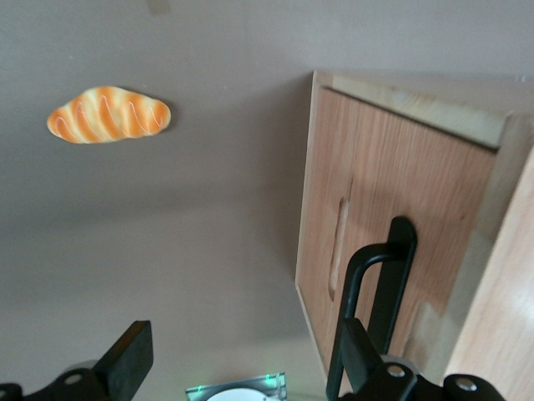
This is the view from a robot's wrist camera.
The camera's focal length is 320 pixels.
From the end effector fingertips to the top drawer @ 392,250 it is 11 cm.
